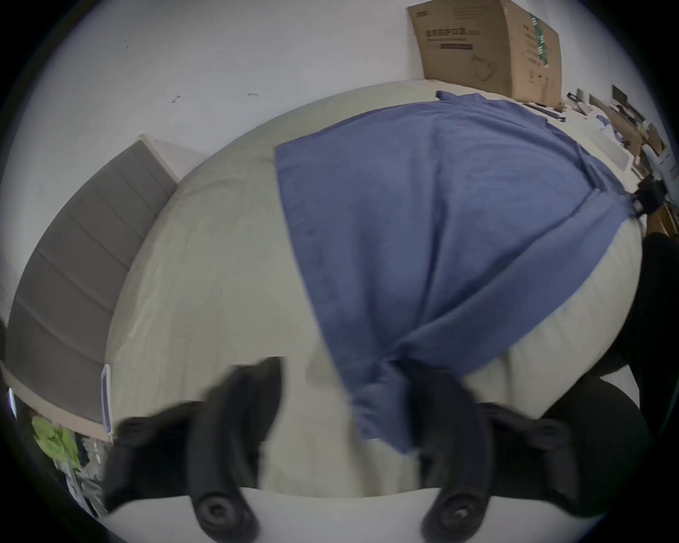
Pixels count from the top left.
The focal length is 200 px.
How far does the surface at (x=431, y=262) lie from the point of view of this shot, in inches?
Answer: 5.5 inches
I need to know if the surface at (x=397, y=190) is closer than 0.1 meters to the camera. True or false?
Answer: False
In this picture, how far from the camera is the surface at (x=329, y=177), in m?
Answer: 0.232 meters
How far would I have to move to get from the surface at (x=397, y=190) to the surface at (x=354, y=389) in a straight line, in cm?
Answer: 17.8 centimeters
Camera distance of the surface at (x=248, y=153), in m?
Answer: 0.449 meters
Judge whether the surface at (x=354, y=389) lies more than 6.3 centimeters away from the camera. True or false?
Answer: True
